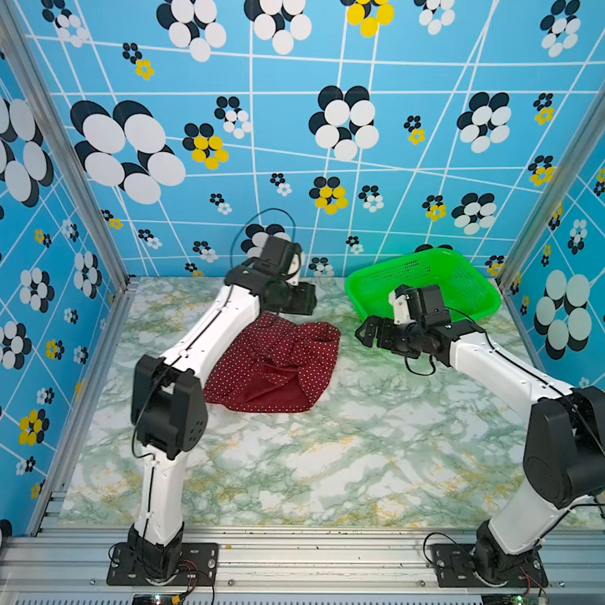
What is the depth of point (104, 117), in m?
0.890
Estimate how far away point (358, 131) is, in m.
0.924
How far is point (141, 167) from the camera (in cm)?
98.5
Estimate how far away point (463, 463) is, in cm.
87.6
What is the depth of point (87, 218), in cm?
104.5
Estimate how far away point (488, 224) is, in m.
1.119
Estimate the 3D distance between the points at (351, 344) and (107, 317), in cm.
72.7
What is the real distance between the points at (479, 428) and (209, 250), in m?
0.866
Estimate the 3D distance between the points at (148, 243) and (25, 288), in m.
0.403
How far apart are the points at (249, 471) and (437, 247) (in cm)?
81.5
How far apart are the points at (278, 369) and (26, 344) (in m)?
0.546
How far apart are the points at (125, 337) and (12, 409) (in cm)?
35.5
